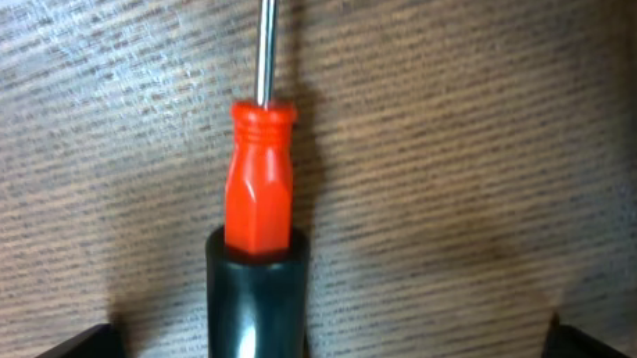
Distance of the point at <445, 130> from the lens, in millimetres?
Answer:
roughly 81 millimetres
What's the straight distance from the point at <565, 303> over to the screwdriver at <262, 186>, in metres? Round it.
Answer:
roughly 0.07 metres
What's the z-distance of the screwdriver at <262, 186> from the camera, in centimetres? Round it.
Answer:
roughly 7 centimetres
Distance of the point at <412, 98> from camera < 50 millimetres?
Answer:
no
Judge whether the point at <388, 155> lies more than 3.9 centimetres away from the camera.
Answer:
yes
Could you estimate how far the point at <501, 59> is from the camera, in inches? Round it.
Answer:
roughly 3 inches
